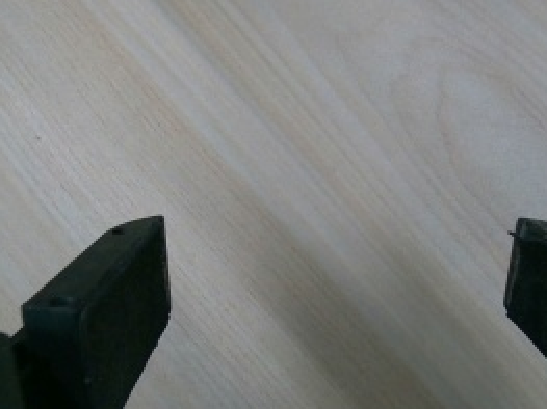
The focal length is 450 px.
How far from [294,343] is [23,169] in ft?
0.339

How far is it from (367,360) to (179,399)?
0.058 m

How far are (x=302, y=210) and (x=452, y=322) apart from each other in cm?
5.5

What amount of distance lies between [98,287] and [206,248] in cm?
7.1

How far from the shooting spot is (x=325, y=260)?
5.32 inches

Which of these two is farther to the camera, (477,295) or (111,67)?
(111,67)

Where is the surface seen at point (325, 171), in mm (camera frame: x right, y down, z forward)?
(16, -10, 138)

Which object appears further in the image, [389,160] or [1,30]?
[1,30]

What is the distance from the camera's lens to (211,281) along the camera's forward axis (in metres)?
0.139

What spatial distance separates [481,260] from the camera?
12.9cm

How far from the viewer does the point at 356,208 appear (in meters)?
0.135

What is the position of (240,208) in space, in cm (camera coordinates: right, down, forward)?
(-1.0, 0.1, 14.0)

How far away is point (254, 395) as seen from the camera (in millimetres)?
134

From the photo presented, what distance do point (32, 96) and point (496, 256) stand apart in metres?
0.155

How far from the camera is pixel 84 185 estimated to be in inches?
5.80

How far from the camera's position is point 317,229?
13.6 cm

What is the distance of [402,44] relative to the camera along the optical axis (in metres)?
0.138

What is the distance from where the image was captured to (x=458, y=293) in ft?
0.424

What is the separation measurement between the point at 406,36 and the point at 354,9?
0.018m

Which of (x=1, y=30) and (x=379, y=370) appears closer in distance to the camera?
(x=379, y=370)

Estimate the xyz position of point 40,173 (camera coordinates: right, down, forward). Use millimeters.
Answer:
(-75, -10, 150)
